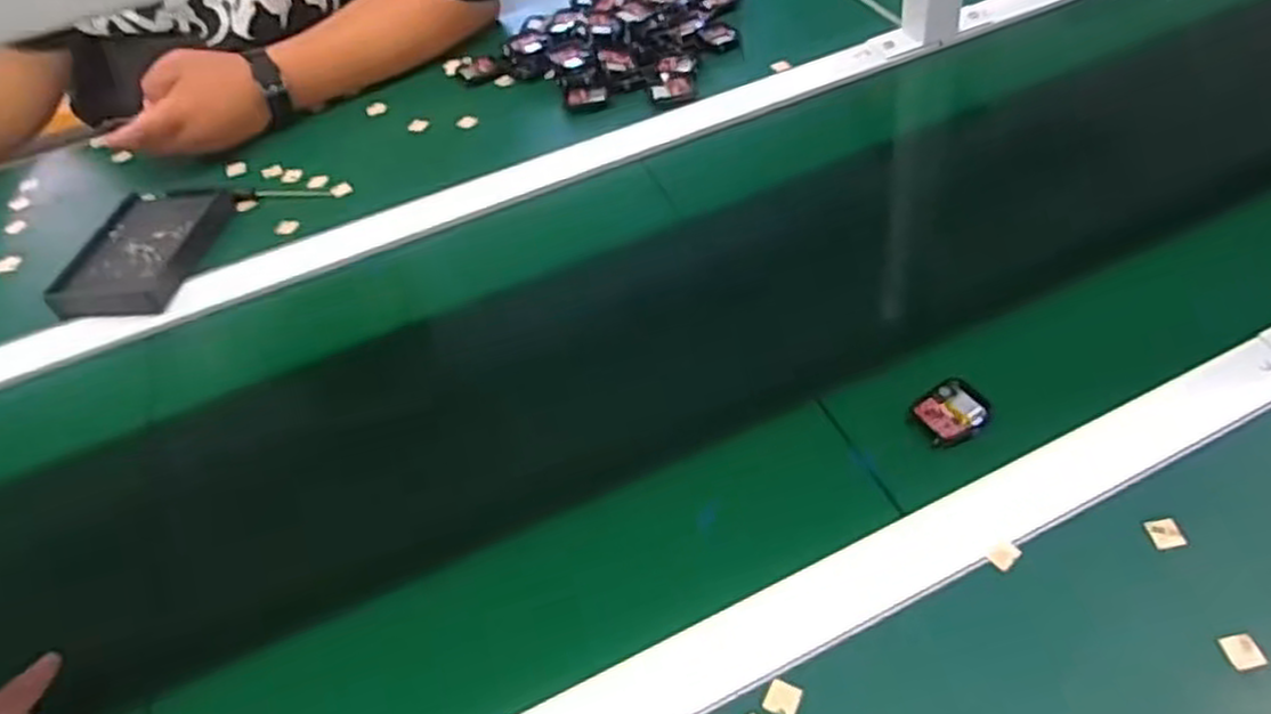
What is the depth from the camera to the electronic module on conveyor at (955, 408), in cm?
51.1
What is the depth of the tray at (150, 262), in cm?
69.2
